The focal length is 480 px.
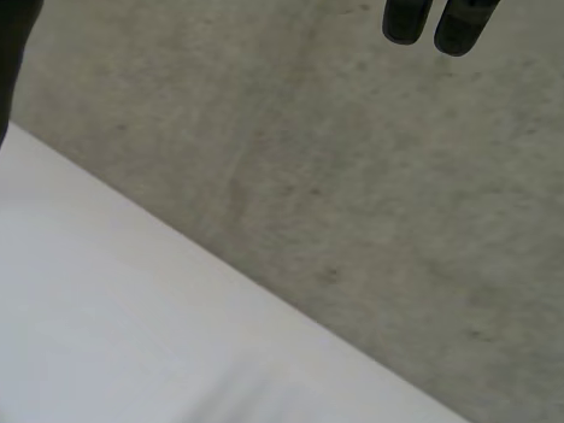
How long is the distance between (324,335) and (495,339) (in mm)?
223

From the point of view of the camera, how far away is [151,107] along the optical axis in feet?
2.50

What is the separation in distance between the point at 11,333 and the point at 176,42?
508mm

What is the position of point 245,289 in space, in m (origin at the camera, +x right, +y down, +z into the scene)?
(-0.054, 0.112, 0.693)

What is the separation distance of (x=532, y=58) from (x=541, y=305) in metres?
0.31

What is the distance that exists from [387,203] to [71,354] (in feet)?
1.43

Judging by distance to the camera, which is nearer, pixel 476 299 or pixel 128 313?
pixel 128 313

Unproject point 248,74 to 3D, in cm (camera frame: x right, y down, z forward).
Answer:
(-5.0, -20.7, 70.3)

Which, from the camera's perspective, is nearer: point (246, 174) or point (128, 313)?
point (128, 313)

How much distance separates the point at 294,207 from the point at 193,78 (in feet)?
0.85

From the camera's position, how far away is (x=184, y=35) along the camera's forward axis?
72.7 centimetres

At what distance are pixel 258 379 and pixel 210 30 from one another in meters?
0.51

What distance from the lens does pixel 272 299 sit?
70.7cm

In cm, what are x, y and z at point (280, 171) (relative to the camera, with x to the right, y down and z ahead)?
(-0.3, -6.0, 70.6)

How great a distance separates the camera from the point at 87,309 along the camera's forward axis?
0.47 meters

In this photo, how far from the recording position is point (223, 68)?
71.4 centimetres

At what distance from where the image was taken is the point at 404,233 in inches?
26.00

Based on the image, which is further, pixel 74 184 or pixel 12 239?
pixel 74 184

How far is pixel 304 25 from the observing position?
668mm

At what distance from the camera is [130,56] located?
0.76 m

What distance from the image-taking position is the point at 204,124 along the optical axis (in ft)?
2.41
